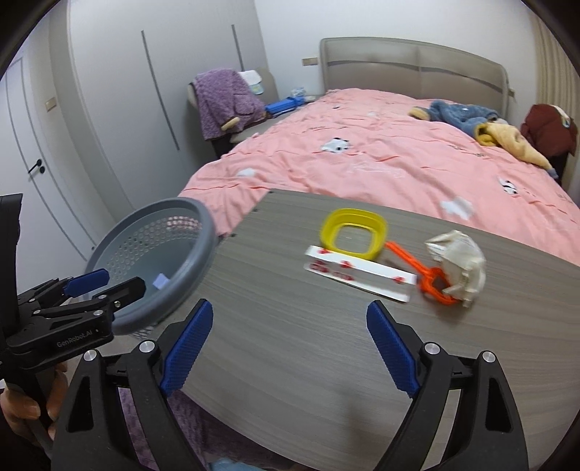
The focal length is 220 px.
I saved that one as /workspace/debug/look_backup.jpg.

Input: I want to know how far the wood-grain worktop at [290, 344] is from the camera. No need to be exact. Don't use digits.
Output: eighteen centimetres
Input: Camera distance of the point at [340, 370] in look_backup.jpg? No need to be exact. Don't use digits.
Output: sixteen centimetres
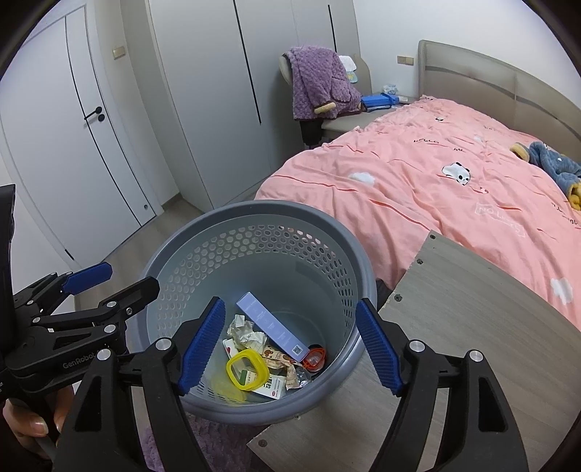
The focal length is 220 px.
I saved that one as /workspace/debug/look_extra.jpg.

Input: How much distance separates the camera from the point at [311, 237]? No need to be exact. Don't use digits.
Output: twenty-nine centimetres
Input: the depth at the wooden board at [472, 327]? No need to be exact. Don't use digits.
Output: fifteen centimetres
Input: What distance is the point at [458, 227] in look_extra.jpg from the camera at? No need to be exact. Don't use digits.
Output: thirty-five centimetres
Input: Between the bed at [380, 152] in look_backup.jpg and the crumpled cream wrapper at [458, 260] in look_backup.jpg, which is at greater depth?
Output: the bed
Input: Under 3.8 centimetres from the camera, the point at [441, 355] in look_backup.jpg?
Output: nope
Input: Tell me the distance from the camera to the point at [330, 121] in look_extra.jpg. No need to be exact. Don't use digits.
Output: one hundred twelve centimetres
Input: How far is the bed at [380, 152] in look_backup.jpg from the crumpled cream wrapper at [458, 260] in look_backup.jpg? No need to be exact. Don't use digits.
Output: fifty-one centimetres
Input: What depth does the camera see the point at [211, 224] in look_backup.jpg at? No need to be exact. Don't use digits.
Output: twenty-nine centimetres
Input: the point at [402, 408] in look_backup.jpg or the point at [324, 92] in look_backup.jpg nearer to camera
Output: the point at [402, 408] in look_backup.jpg
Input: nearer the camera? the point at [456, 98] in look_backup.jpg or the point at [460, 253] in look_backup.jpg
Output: the point at [460, 253] in look_backup.jpg
